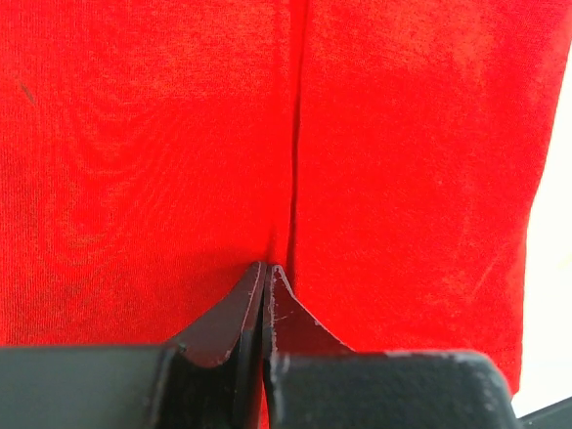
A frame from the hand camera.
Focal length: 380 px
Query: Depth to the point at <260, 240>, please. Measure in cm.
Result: 14.3
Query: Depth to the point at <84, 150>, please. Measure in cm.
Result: 12.3
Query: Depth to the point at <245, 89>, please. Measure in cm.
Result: 12.9
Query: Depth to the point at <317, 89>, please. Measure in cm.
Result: 13.4
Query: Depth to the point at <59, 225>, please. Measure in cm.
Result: 12.6
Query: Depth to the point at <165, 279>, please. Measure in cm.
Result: 13.8
